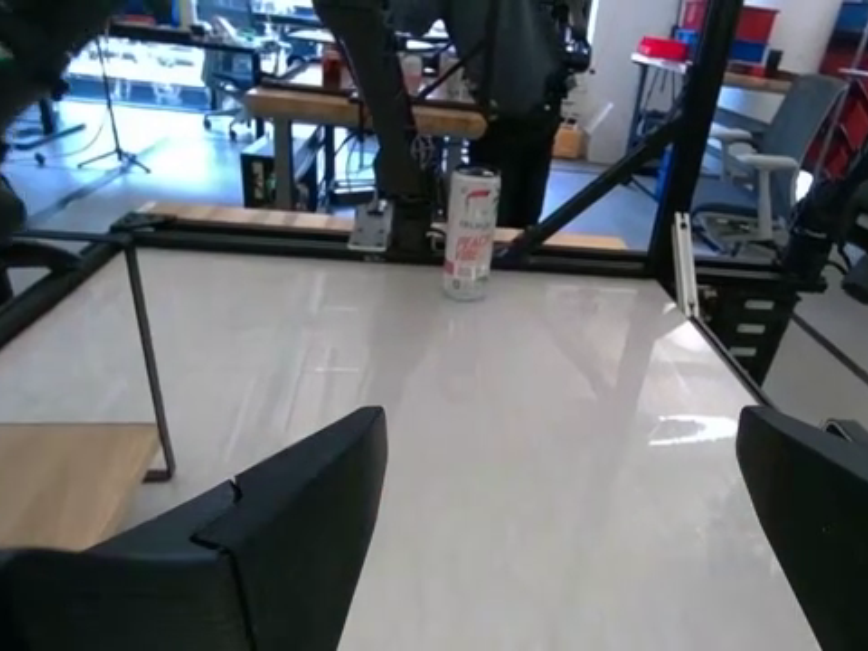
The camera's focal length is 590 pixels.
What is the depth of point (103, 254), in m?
0.686
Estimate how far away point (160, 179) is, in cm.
317.8
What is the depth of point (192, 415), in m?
0.484
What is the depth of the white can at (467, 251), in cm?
74.6
